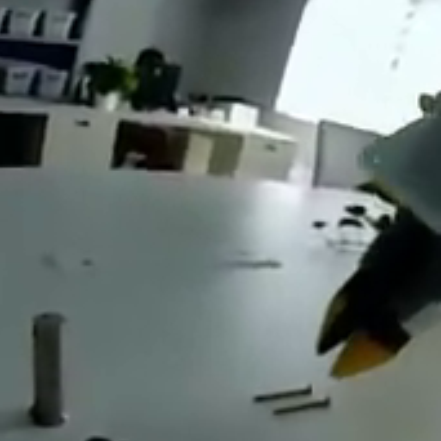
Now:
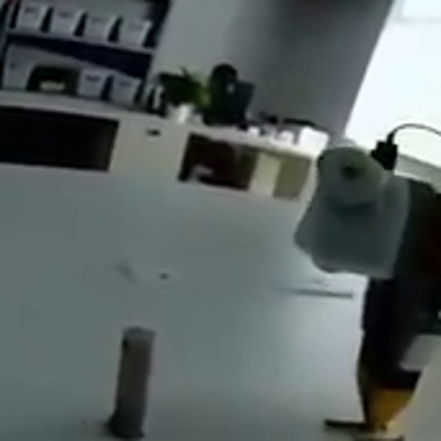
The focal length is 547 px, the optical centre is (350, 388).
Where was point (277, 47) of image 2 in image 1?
[202, 27]
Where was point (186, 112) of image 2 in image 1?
[115, 99]
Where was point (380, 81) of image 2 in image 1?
[307, 51]
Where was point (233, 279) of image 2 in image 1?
[157, 259]
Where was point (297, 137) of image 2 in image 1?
[228, 114]
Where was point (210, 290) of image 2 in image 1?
[133, 272]
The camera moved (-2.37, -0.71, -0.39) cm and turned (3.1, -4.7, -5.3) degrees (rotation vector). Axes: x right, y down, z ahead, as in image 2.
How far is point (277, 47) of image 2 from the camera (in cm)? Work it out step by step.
Match in image 1: (202, 27)
Lens distortion: too large to triangulate
Depth ≈ 480.5 cm
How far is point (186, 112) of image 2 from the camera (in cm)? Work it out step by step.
Match in image 1: (115, 99)
Lens distortion: too large to triangulate
Depth ≈ 295.5 cm
